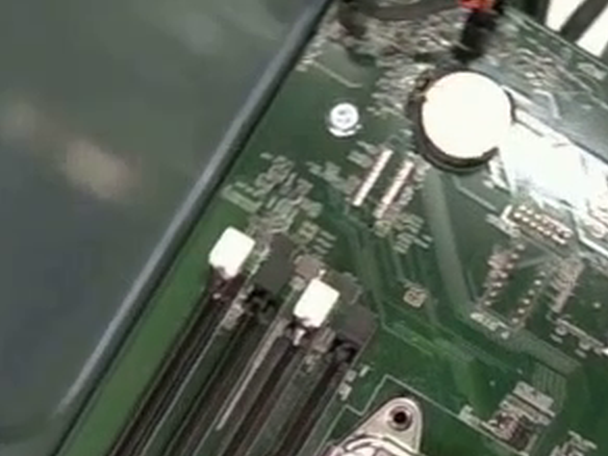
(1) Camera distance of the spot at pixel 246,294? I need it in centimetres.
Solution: Somewhere near 18.1 centimetres.
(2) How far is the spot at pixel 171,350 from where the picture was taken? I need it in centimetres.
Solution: Depth: 18.5 centimetres.
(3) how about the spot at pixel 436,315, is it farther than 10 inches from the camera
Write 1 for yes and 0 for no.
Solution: 0
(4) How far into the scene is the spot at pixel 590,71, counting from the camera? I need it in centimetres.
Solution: It's 19.4 centimetres away.
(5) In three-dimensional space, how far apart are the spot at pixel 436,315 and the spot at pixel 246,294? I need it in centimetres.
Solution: ~4.3 centimetres
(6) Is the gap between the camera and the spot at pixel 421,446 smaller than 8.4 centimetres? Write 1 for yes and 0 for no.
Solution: 0
